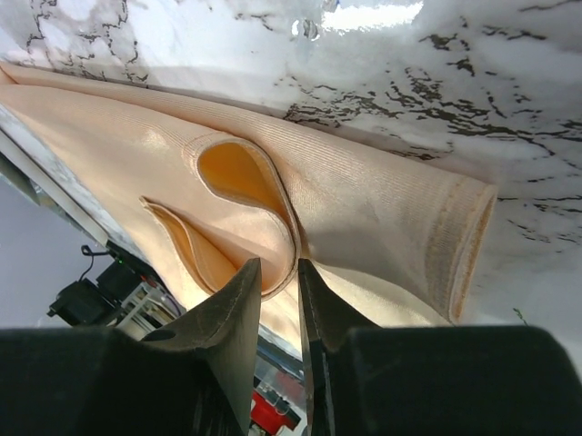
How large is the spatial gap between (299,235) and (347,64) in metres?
0.076

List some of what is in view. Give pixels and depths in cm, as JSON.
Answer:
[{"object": "napkin", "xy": [372, 203], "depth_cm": 9.2}]

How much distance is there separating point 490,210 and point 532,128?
0.022 m

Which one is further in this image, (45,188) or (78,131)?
(45,188)

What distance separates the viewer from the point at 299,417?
1161mm

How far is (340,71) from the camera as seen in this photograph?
3.05 inches

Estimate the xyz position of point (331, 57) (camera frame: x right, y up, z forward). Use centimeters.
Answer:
(0.8, 3.5, 7.6)

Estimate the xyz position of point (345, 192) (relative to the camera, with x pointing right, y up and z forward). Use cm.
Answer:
(1.4, 0.8, 9.7)

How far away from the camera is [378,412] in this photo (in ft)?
0.109

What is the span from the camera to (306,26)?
74mm

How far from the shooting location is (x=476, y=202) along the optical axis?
0.069 metres

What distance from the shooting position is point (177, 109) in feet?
0.408

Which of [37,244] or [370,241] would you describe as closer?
[370,241]

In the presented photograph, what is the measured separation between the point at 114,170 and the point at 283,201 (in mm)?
133

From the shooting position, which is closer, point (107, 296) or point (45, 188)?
point (45, 188)

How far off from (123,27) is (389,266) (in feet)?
0.377

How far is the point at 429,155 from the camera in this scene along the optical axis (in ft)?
0.262

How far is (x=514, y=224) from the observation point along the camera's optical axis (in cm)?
8.0
